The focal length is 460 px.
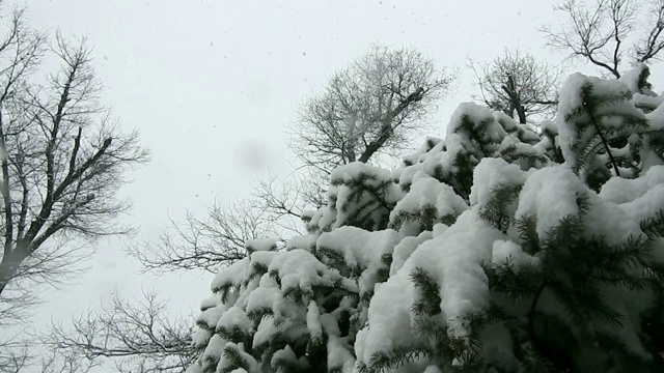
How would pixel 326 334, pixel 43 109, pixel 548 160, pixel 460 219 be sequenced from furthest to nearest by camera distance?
pixel 43 109 > pixel 548 160 > pixel 326 334 > pixel 460 219

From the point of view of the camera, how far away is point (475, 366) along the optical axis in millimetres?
1185

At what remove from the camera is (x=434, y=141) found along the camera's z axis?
3.44 m

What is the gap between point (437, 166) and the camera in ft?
8.57

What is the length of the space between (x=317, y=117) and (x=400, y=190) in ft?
35.0

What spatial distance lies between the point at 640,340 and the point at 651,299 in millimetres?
115

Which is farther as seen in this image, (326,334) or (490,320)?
(326,334)

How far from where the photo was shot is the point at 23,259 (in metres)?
11.1

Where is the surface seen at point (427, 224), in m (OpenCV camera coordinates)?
(0.41, 0.16, 1.97)

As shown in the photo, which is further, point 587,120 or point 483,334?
point 587,120

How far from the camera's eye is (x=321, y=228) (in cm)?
284

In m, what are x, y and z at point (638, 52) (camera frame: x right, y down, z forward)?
(7.73, -3.39, 11.57)

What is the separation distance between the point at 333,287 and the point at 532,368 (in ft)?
3.46

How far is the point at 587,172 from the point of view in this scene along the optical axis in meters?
1.97

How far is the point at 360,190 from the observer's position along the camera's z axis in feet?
8.18

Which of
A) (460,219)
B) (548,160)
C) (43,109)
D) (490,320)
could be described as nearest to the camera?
(490,320)

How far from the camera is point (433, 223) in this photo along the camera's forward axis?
6.45ft

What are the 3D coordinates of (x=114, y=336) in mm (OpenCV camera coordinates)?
(-3924, 2706, 8289)

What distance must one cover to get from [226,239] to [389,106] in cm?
616

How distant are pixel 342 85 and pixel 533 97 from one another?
5407 mm

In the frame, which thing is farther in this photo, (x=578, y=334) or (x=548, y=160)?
(x=548, y=160)

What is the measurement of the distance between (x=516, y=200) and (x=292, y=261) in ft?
3.63

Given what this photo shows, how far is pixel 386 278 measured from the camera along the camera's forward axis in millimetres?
1964
